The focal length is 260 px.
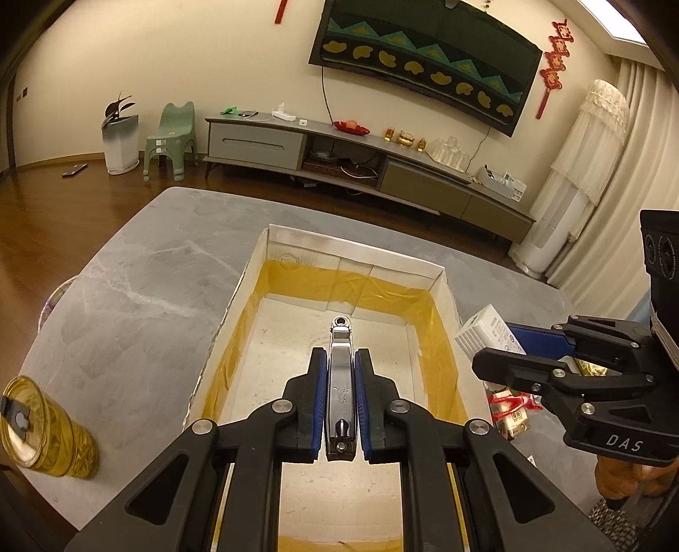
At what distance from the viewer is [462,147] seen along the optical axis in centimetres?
147.6

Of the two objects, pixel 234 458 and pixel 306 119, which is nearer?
pixel 234 458

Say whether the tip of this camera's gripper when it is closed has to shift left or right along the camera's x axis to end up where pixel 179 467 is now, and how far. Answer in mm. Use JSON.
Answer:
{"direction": "left", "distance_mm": 44}

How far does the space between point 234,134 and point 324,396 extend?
5.224 ft

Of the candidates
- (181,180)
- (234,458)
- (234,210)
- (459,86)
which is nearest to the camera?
(234,458)

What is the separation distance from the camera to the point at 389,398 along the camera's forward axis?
0.083 meters

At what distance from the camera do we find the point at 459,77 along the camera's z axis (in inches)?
41.83

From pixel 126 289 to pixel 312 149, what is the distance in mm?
1492

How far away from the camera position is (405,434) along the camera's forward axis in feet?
0.219

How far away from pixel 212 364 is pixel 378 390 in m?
0.130

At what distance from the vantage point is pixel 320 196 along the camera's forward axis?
1.578 m

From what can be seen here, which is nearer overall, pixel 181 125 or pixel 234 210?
pixel 234 210

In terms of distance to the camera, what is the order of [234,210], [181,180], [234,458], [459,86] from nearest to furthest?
[234,458], [234,210], [459,86], [181,180]

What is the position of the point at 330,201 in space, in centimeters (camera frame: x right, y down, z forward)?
(-5.5, -52.9, 156.9)

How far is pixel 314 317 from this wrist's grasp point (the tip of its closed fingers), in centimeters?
22.4

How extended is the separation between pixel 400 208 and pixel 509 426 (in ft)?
5.469

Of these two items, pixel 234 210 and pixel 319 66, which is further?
pixel 319 66

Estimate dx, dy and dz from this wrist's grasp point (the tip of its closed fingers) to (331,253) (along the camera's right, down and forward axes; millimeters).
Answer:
(-9, -73, 166)

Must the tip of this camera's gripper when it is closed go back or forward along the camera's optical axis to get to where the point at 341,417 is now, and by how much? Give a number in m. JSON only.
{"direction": "back", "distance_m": 0.044}

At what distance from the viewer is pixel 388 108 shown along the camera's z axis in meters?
1.363

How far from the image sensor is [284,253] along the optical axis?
300 millimetres

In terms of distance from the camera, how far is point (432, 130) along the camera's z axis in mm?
1429

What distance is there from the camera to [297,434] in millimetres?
67

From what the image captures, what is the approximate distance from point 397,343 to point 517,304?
0.370 metres

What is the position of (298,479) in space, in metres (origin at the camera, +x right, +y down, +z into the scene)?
(-0.041, 0.189, 0.203)

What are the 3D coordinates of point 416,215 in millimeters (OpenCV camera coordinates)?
(540, -498, 1745)

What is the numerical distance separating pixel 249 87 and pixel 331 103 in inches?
21.82
